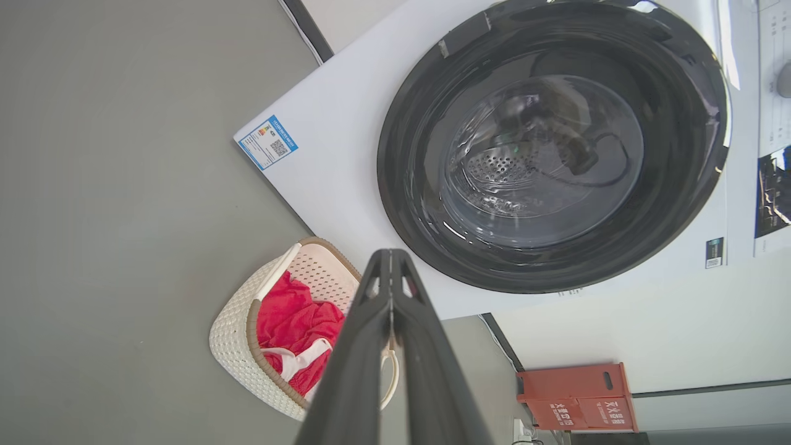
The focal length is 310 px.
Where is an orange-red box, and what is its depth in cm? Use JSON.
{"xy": [575, 395], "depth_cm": 134.1}
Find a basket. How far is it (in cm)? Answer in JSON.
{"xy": [237, 334], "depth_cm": 41.3}
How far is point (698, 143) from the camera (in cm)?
40.9
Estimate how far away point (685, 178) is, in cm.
43.5
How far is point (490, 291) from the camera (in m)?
0.672
